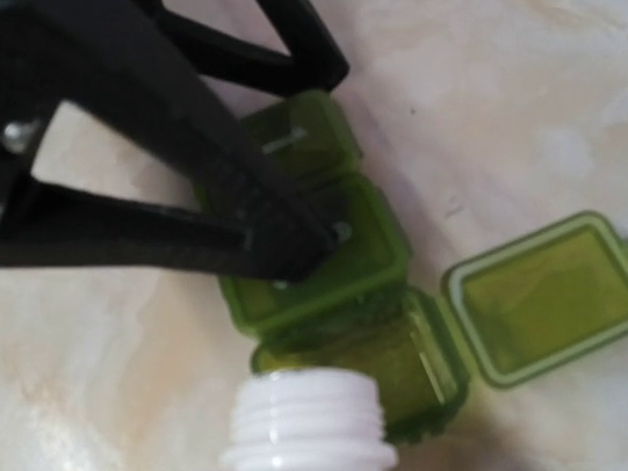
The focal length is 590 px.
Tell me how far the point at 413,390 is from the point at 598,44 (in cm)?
12.4

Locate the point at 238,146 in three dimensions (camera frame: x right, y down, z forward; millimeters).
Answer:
(-13, -15, 99)

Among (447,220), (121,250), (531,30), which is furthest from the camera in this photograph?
(531,30)

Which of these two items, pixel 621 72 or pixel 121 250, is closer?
pixel 121 250

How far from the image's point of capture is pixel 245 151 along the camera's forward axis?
0.100 m

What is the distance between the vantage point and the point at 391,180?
0.162 metres

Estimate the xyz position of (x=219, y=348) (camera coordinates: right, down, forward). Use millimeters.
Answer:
(-24, 29, 147)

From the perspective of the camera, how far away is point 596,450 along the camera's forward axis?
117mm

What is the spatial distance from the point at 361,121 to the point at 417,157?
22 mm

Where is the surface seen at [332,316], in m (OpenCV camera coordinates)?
(0.004, 0.017, 0.125)

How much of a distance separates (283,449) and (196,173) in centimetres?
4.7

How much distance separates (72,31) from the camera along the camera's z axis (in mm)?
73

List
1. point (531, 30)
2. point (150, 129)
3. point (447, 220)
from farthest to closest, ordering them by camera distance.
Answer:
point (531, 30)
point (447, 220)
point (150, 129)

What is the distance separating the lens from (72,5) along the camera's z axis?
0.243 feet

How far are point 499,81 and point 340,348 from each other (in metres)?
0.096

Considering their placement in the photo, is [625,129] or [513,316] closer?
[513,316]

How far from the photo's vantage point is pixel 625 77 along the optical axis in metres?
0.164

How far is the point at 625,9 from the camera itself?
0.581 ft

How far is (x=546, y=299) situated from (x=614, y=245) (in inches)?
0.79

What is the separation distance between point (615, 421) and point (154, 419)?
10.9 centimetres

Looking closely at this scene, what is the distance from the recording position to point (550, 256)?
122mm

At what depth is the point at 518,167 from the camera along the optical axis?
0.512ft

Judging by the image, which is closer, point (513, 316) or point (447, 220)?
point (513, 316)
